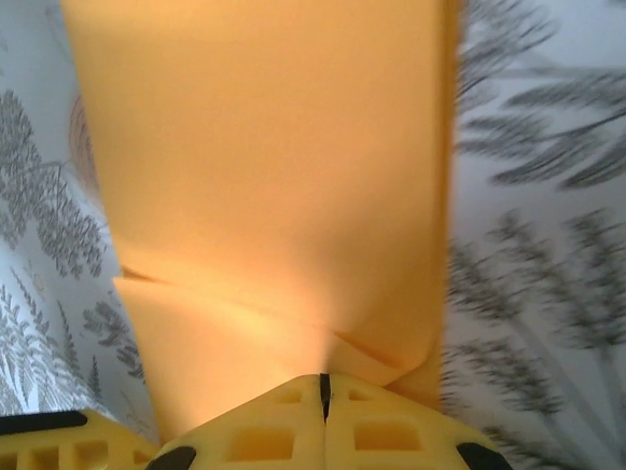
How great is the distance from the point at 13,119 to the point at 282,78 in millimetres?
126

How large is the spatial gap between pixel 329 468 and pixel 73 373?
17.0 cm

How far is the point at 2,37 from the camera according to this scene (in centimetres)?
14.1

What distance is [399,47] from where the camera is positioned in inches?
2.58

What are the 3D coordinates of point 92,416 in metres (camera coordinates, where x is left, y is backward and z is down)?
(0.074, -0.141, 0.061)

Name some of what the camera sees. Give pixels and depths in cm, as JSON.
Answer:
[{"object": "paper", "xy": [263, 161], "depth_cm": 8.9}]

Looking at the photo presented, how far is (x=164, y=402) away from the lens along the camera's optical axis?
14.3cm

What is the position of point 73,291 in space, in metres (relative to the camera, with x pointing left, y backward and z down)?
(0.092, -0.162, 0.022)

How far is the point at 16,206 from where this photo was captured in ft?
0.568

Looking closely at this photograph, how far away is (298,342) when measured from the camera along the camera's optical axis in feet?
0.318

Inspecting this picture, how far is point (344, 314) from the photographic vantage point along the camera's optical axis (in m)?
0.087

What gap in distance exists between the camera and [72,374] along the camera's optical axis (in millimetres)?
187

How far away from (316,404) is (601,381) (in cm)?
4.6

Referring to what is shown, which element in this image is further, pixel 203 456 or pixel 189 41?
pixel 189 41

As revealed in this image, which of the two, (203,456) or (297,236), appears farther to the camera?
(297,236)

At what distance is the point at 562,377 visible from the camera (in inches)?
2.56

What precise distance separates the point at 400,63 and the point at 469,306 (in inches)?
1.64

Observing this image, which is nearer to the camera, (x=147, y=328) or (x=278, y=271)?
(x=278, y=271)
